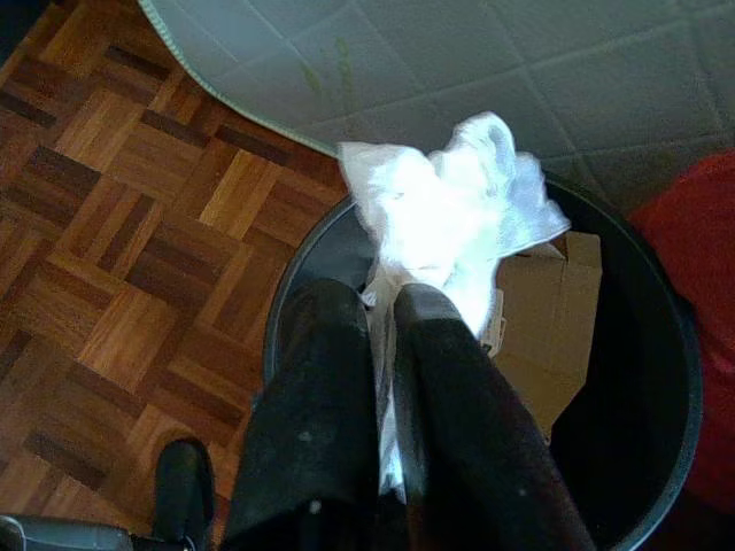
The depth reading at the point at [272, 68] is 50.4 centimeters.
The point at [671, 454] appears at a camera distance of 29.2 centimeters.
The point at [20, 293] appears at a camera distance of 65.6 centimeters.
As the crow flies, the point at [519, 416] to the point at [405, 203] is 6.7 centimeters.
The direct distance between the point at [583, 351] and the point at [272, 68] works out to 42.0 centimeters.
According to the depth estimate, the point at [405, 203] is 11.7 centimeters from the camera.
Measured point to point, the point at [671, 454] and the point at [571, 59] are 26.7 centimeters apart.
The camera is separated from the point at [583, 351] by 36.1 centimeters.
